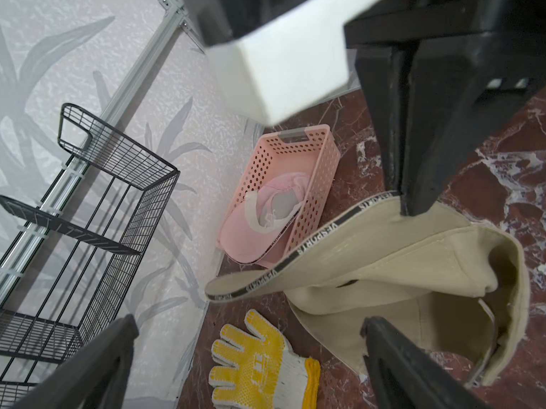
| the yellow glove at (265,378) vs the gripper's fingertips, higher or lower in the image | lower |
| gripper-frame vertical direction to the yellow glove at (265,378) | down |
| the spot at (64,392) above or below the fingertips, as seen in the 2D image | below |
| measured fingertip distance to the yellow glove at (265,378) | 40 centimeters |
